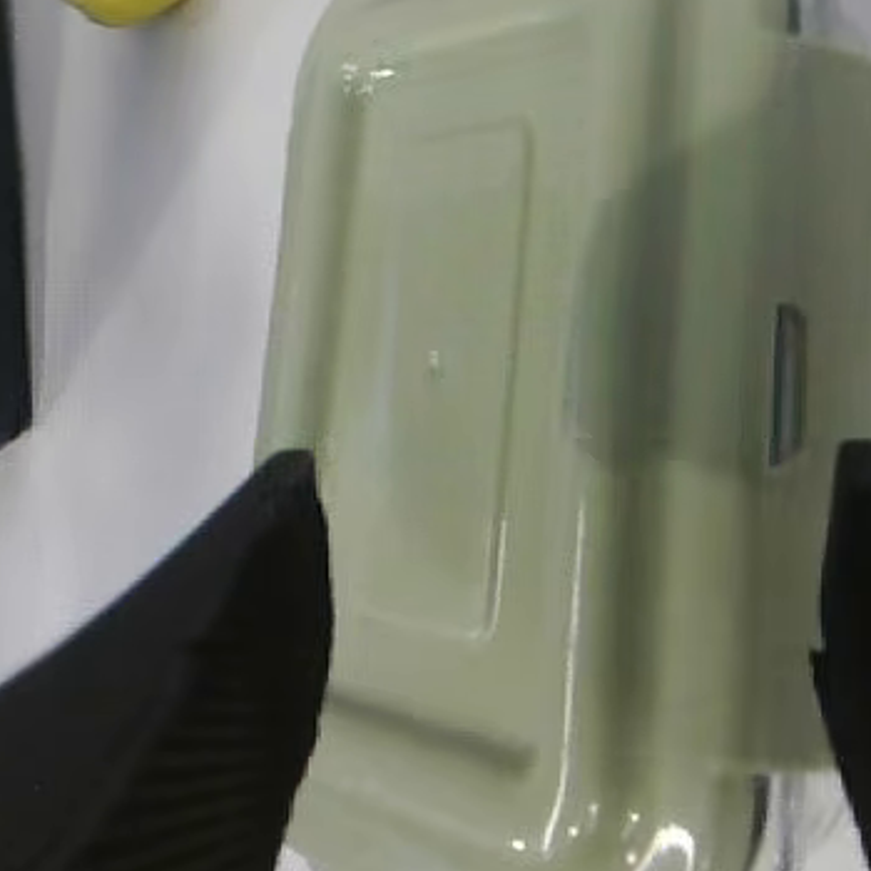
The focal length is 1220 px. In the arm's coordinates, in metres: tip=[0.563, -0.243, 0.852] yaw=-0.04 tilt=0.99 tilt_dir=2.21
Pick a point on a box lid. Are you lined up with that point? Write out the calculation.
Box lid: pixel (573, 444)
Where the gripper would land, going straight down: (705, 539)
Offset right in the picture ~ -0.018 m
Offset up in the picture ~ 0.012 m
Picture right, in the arm's axes = (cos(yaw), sin(yaw)) = (cos(-0.04), sin(-0.04)) = (0.999, -0.040)
Picture up, in the arm's axes = (-sin(yaw), cos(yaw)) = (0.040, 0.999)
Move = offset right * picture right + offset up * picture up = -0.018 * (0.999, -0.040) + 0.012 * (0.040, 0.999) = (-0.018, 0.013) m
Target = tip + move = (0.563, -0.243) + (-0.018, 0.013) = (0.545, -0.230) m
Distance to move = sqrt((-0.018)**2 + 0.013**2) = 0.022 m
Lined up (within 0.02 m)? 0.022 >= 0.02, so no
